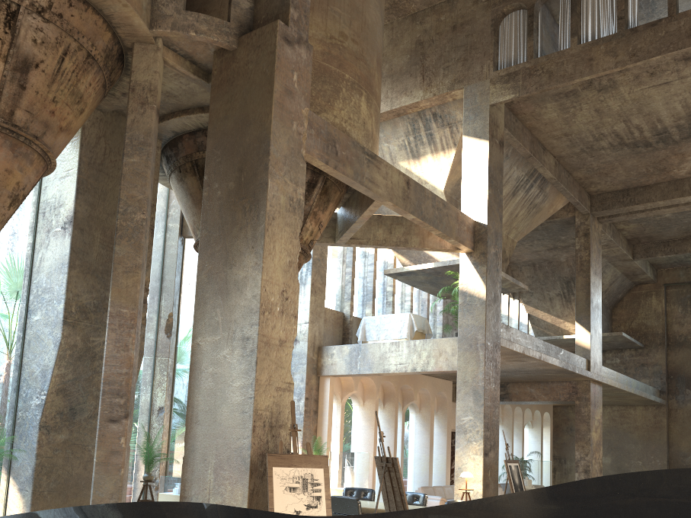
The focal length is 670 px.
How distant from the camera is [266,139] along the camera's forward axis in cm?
786

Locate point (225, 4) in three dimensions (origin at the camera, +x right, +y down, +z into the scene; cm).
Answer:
(-177, -370, 1060)

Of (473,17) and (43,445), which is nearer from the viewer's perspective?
(43,445)

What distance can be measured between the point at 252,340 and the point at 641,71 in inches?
423

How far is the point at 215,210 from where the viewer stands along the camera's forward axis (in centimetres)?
812

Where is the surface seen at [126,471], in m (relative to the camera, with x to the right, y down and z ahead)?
(-2.49, 2.39, 7.38)

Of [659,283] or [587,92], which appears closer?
[587,92]

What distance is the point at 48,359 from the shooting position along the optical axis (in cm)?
923

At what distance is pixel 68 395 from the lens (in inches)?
366

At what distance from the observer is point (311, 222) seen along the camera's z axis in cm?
1129

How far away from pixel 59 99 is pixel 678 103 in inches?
502

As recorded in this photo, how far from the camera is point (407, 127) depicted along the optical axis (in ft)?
53.5

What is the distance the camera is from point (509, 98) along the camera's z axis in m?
14.2

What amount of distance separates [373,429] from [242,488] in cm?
1052

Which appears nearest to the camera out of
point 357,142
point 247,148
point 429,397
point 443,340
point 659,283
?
point 247,148

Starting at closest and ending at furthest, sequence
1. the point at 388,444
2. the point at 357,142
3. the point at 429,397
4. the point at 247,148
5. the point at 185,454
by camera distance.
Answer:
the point at 185,454
the point at 247,148
the point at 357,142
the point at 388,444
the point at 429,397

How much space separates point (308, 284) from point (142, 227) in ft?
27.8

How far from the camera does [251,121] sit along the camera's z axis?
809cm

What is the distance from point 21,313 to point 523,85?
2928 cm

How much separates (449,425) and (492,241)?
834cm

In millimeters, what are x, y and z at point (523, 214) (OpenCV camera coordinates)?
(4998, -1229, 19148)

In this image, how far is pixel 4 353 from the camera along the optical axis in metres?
42.6
